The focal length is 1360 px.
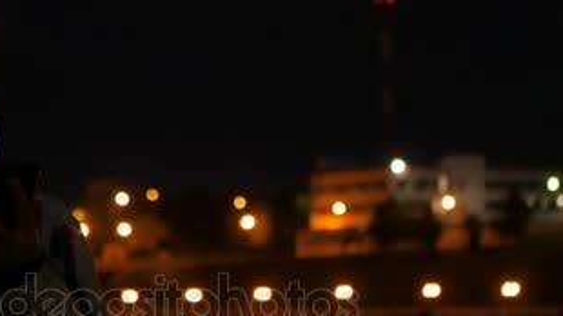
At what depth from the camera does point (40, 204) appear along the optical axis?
6.84ft

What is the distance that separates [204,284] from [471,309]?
1853 centimetres

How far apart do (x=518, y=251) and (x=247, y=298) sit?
17463 mm

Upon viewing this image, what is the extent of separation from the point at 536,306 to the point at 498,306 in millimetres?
2637

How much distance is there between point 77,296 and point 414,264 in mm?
75027

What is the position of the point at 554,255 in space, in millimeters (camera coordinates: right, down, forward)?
(15934, 5694, 80985)

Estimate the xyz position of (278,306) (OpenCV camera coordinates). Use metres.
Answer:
(-0.14, 7.60, 70.02)

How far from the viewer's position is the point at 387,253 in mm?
78372

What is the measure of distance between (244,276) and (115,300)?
11412 mm

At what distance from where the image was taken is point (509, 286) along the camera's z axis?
7219 cm

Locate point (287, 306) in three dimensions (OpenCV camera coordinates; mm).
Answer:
(327, 7580, 69869)

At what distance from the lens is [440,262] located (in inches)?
3081

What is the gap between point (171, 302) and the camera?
236 feet

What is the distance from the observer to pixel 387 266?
76593 mm

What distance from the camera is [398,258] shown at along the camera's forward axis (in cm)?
7721

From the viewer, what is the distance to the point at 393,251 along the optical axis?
79342 millimetres

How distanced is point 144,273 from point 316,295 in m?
10.6

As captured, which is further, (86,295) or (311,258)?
(311,258)

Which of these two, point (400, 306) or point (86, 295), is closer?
point (86, 295)

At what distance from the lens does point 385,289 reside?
75736 mm
